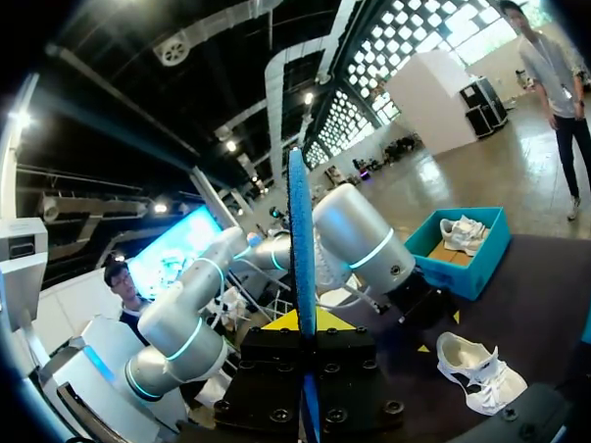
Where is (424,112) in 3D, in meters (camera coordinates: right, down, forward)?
(3.547, -3.156, 4.366)

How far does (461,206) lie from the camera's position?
212.7 cm

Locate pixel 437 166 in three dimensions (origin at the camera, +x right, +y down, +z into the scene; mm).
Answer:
(3449, -1422, 4067)

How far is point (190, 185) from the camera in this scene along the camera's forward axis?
664.5cm

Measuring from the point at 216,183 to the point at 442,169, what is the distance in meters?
7.306

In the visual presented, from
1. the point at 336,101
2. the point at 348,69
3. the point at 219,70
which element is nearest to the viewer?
the point at 219,70

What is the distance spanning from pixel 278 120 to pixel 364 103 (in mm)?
3188

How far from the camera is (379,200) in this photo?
4.974m

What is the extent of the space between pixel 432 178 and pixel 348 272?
4497mm

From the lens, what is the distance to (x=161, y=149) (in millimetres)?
4601

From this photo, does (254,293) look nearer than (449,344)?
No

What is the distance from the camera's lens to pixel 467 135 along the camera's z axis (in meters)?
3.699

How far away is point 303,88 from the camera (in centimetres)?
615.1

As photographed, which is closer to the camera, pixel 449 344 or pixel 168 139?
pixel 449 344

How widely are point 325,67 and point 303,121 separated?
264.5 cm

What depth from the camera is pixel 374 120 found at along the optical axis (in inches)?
259.24

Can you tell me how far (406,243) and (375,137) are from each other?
7413 mm

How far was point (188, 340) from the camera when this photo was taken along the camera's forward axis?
29.6 cm

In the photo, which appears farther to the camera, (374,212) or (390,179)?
(390,179)

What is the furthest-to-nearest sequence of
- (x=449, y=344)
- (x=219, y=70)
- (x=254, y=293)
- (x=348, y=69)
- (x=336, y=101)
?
(x=336, y=101), (x=348, y=69), (x=219, y=70), (x=254, y=293), (x=449, y=344)

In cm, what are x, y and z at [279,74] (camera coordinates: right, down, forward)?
(-52.7, -423.1, 485.4)

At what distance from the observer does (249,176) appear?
8.069m

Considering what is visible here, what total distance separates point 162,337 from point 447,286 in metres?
0.781
